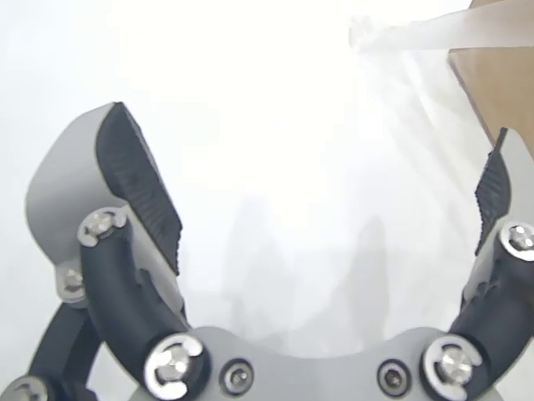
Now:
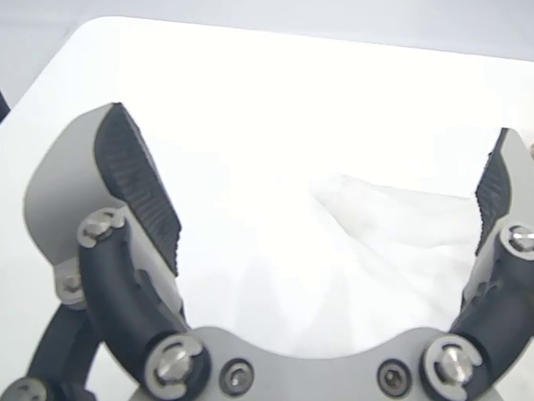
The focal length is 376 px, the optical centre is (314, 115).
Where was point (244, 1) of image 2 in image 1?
out of view
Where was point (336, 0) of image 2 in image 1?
out of view
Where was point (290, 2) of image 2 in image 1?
out of view
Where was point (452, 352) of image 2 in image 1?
on the gripper
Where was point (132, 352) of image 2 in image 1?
on the gripper
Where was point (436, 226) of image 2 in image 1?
[333, 159]
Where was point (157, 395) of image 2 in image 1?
on the gripper
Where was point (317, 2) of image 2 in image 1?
out of view
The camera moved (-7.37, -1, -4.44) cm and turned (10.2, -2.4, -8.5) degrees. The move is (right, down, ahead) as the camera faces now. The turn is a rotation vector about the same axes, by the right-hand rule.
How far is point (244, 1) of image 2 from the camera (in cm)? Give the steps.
Match in image 1: out of view, so can't triangulate
Estimated depth ≈ 172.0 cm
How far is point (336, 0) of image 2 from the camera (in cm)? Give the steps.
Match in image 1: out of view, so can't triangulate
Estimated depth ≈ 187.1 cm
